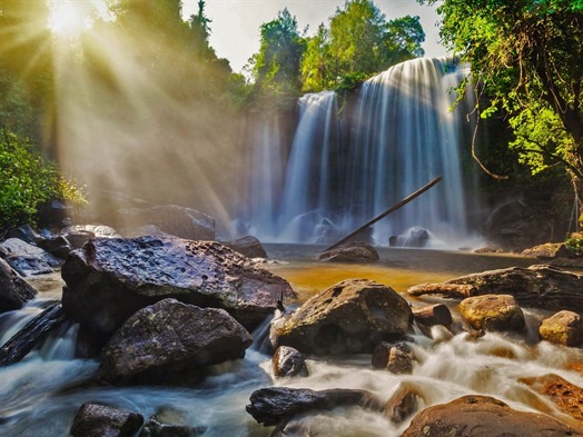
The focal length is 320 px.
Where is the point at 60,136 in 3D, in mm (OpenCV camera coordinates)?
(-13961, -4969, 18054)

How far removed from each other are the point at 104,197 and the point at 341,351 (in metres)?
16.5

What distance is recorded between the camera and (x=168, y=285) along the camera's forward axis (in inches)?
160

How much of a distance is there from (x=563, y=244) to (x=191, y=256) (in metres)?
13.0

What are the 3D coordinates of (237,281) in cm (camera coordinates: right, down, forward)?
(-87, 99, 495)

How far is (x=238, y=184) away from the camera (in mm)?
26625

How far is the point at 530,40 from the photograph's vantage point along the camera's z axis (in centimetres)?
763

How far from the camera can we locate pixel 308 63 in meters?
41.8

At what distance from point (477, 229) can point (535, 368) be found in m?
16.2

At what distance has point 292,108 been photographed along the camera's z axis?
25.7m

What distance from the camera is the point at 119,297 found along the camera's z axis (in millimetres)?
3920

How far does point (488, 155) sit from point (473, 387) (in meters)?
17.6

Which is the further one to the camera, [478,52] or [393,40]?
[393,40]

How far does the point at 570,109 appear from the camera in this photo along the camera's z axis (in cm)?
959

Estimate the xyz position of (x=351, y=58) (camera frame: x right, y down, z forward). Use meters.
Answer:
(7.09, -19.68, 40.13)

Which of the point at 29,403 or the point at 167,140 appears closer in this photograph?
the point at 29,403

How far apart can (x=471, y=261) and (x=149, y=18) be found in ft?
90.3

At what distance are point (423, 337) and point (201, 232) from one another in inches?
452

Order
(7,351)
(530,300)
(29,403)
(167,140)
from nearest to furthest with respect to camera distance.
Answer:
(29,403) → (7,351) → (530,300) → (167,140)

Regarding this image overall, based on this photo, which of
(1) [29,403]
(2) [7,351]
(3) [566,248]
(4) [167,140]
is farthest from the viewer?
(4) [167,140]

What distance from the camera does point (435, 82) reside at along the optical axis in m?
21.7

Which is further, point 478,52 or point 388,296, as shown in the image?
point 478,52

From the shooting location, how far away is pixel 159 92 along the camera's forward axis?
23476mm
